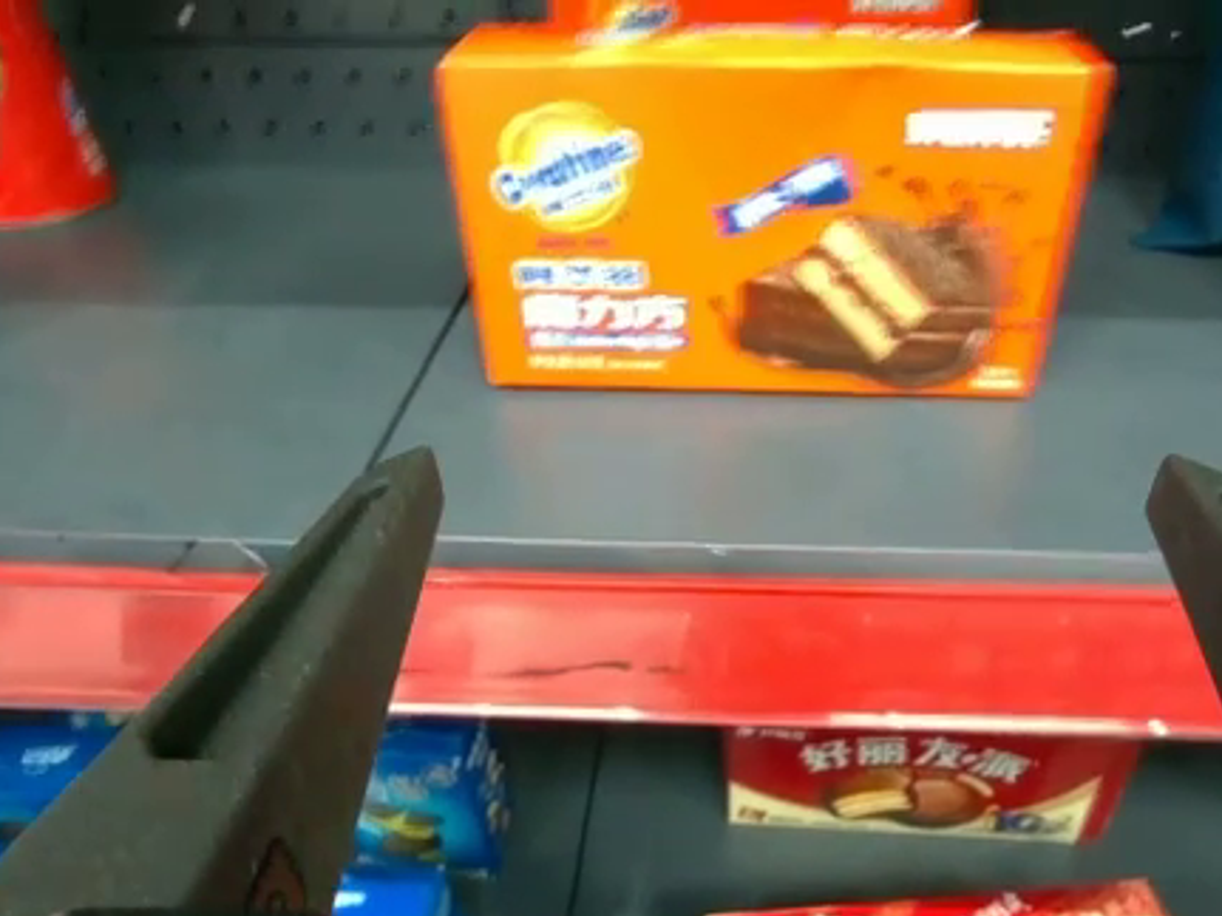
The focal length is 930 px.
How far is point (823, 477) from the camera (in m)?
0.275
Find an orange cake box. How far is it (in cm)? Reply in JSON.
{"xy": [769, 202], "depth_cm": 28.1}
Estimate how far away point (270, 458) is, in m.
0.279
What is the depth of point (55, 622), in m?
0.249
